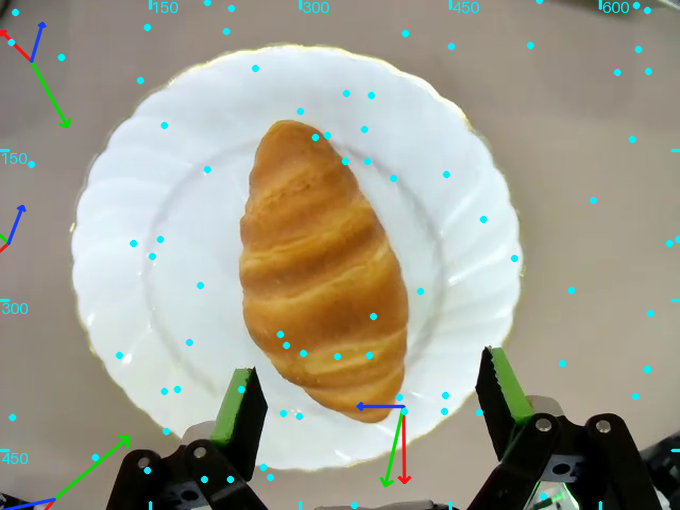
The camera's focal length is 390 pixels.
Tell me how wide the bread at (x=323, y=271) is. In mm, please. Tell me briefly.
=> To grasp the bread at (x=323, y=271), the gripper must open about 64 millimeters.
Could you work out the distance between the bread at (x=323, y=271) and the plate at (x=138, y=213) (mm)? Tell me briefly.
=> Measured point to point, the bread at (x=323, y=271) and the plate at (x=138, y=213) are 89 millimeters apart.
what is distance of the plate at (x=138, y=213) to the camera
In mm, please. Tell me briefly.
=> The plate at (x=138, y=213) sits 155 millimeters from the camera.
